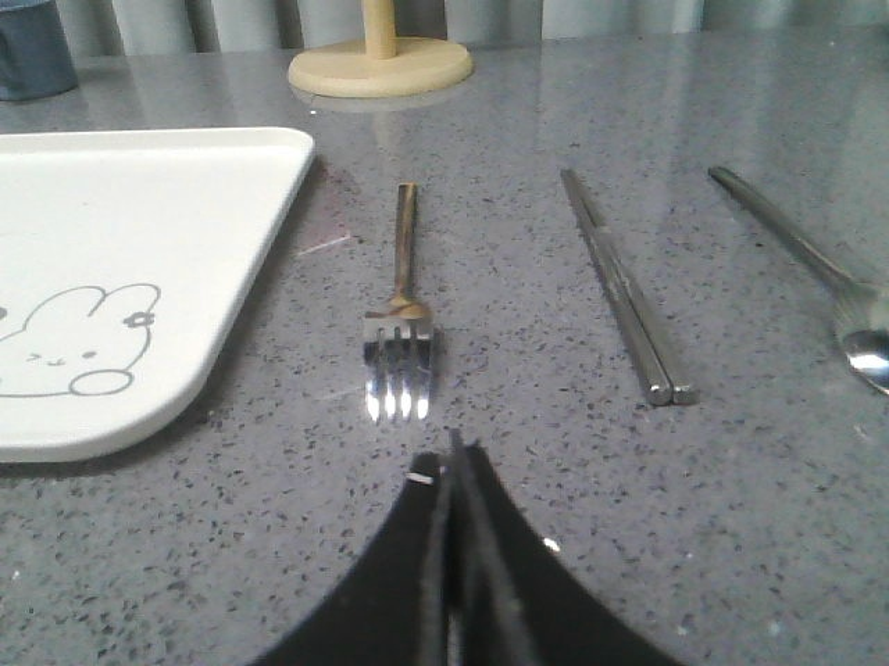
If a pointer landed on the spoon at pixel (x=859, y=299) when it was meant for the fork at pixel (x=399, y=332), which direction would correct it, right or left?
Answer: left
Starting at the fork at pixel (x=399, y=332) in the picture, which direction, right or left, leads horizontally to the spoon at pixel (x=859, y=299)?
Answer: right
